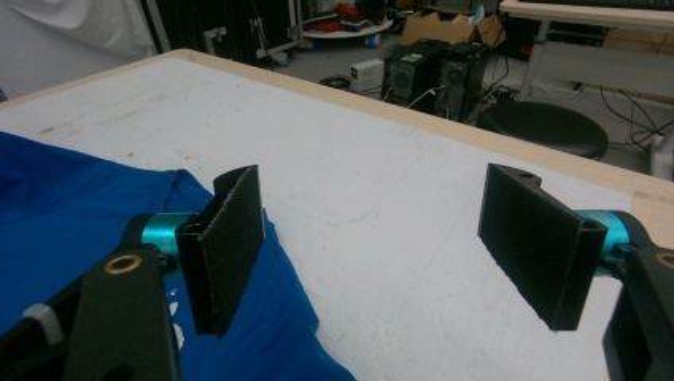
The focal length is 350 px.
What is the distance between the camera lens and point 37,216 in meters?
0.327

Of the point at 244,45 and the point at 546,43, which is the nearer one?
the point at 546,43

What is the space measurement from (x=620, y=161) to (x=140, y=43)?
228.7 centimetres

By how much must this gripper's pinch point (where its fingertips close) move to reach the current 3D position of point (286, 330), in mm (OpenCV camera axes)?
(-41, 86, 113)

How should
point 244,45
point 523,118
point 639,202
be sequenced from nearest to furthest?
point 639,202 → point 523,118 → point 244,45

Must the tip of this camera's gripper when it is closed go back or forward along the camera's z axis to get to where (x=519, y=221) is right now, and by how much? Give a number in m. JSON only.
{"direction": "back", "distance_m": 0.026}

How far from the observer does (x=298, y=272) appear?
27.3 centimetres

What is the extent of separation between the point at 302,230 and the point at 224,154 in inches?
6.56

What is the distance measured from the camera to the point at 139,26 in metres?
1.631

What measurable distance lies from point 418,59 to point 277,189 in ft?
4.738

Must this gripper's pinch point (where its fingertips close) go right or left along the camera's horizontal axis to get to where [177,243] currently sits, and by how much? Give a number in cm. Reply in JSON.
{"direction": "left", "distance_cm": 4.1}

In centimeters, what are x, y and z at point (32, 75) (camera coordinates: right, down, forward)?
(-131.0, -49.5, 148.0)

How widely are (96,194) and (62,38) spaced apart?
1644mm

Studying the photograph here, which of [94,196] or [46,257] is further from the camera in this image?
[94,196]

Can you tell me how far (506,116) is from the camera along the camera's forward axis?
93.5 cm

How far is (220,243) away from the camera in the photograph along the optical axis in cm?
7.7

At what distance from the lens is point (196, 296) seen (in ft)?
0.235

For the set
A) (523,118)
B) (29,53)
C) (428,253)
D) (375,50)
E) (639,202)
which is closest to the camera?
(428,253)

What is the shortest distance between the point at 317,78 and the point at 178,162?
2.040m

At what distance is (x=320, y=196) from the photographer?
13.57 inches

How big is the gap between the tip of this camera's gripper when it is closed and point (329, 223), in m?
0.204

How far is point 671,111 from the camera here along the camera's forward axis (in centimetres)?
176.2

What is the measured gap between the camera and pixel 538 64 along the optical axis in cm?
148.6

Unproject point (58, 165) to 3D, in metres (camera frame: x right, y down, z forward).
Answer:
(-0.285, -0.025, 0.351)

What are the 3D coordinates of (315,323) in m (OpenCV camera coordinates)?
(-0.014, 0.090, 0.234)

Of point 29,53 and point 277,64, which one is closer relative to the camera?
point 29,53

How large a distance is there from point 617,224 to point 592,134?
97.5cm
